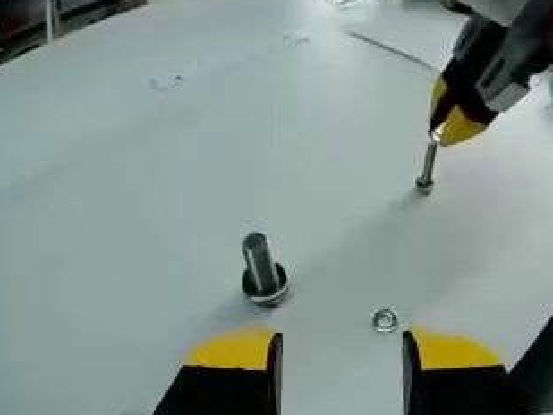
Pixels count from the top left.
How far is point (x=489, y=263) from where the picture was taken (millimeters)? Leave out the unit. 295
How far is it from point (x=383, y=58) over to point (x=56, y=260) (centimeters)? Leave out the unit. 56.5
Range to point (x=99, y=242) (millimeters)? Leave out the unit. 362
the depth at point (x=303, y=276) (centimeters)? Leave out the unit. 31.4
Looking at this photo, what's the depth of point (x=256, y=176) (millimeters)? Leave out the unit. 405
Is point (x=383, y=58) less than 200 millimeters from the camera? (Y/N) N.
